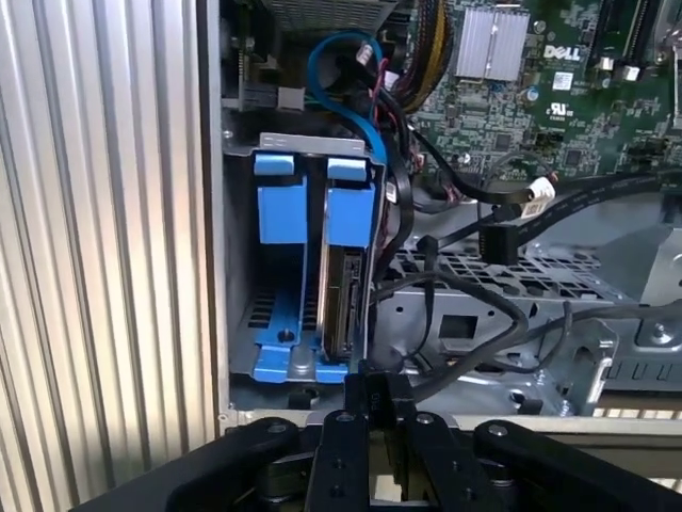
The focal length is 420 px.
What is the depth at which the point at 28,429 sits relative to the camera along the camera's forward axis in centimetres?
40.2

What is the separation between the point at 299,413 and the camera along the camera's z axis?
20.9cm

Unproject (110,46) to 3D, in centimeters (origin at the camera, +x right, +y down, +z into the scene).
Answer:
(-16.5, -15.2, 29.6)

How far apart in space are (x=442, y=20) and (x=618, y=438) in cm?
24.0

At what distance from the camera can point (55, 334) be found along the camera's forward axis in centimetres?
37.2

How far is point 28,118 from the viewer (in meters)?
0.310

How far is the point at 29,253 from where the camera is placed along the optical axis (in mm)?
347

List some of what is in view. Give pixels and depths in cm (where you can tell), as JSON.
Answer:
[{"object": "black plug", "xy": [499, 241]}, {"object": "perforated cage", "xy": [513, 278], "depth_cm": 30.1}, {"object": "disk", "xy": [344, 305], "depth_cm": 21.0}, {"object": "white-tagged plug", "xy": [538, 191], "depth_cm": 20.3}]

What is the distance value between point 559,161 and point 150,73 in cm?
31.3

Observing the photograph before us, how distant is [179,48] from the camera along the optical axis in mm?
300

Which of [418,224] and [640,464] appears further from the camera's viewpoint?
[418,224]

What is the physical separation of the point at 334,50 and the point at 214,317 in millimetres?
153

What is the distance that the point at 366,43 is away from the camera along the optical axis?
213 millimetres

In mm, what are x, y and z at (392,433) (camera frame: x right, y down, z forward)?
(15, 51, 124)

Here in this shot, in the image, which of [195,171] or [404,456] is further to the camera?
[195,171]

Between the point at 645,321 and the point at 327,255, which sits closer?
the point at 327,255

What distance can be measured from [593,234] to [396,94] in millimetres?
226

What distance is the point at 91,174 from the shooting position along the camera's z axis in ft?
1.069
